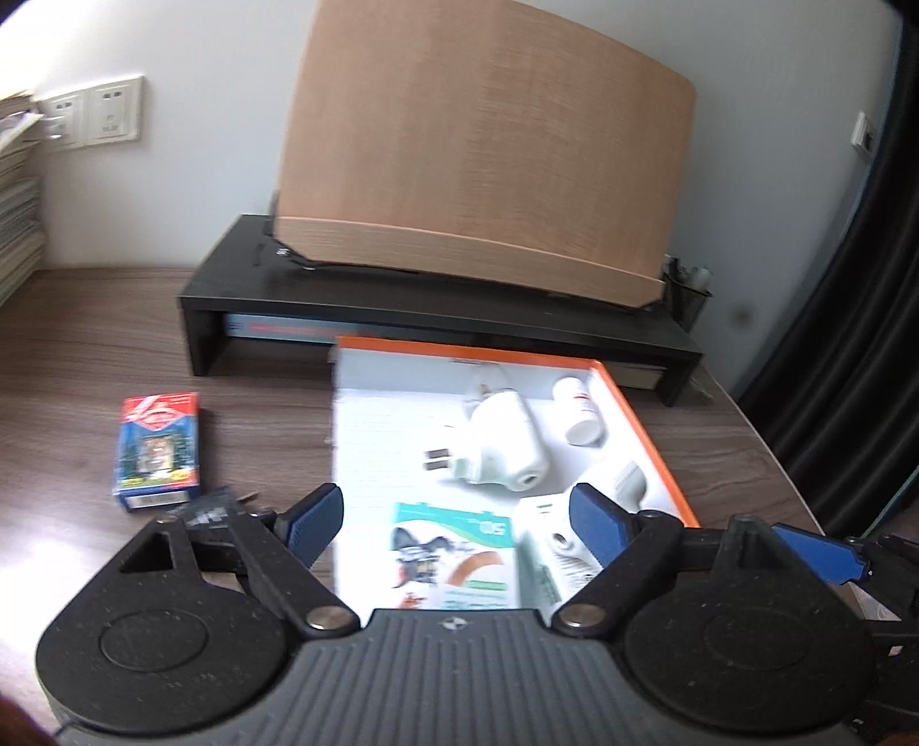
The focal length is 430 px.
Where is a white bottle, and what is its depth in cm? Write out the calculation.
Pixel: (580, 414)
Opposite edges: (559, 418), (597, 406)
Size in pixels = √((597 − 559)² + (418 − 406)²) = 40 px
True size ≈ 3.4 cm
Distance from the camera = focal length × true size / size in pixels = 430 × 3.4 / 40 = 36.5 cm
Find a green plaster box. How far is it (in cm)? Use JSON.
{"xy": [451, 551], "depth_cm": 21.7}
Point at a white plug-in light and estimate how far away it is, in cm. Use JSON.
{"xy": [506, 448], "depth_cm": 27.1}
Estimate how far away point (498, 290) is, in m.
0.38
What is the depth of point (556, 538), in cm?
24.5
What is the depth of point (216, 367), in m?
0.33
